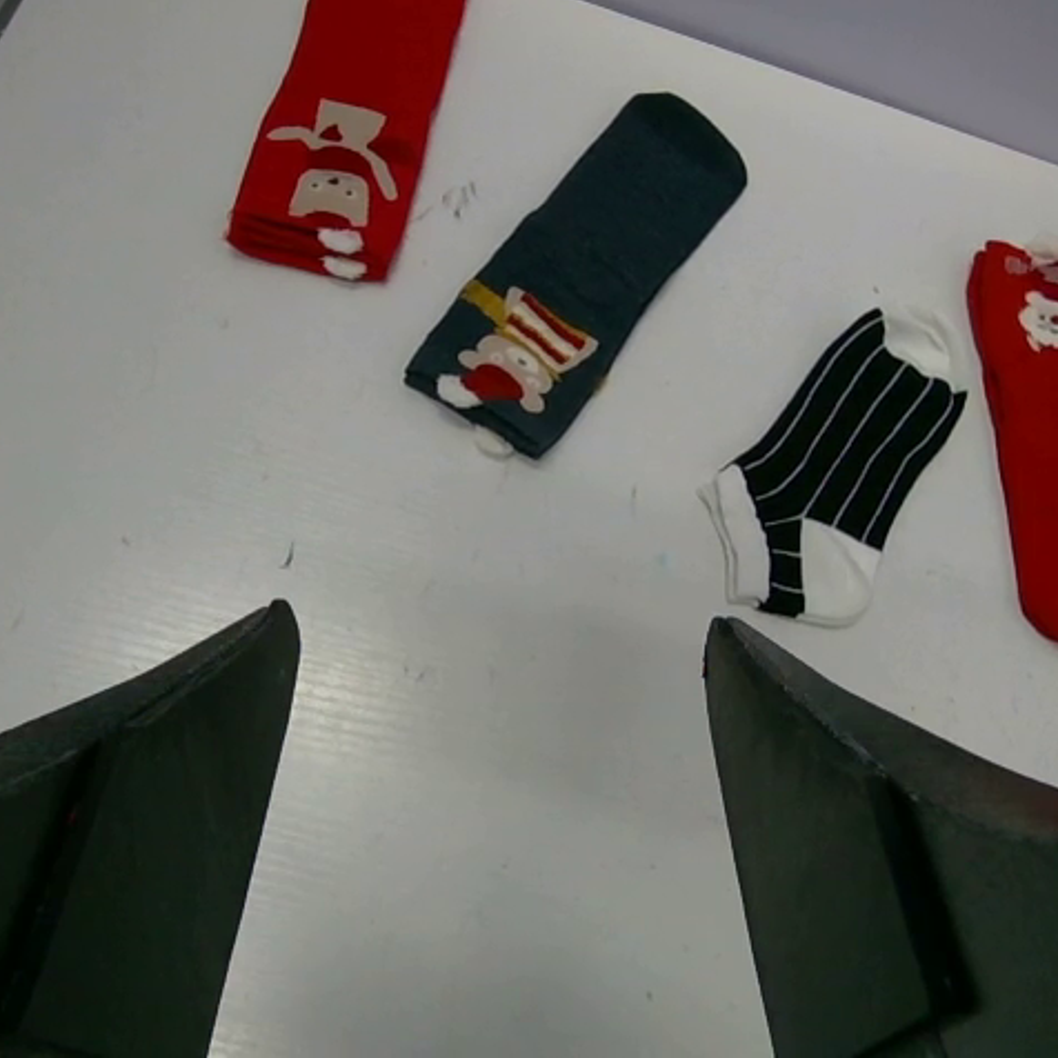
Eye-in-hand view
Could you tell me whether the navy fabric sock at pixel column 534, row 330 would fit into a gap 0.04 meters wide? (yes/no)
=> No.
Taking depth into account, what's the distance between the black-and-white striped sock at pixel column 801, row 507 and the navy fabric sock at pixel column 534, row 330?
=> 0.161 meters.
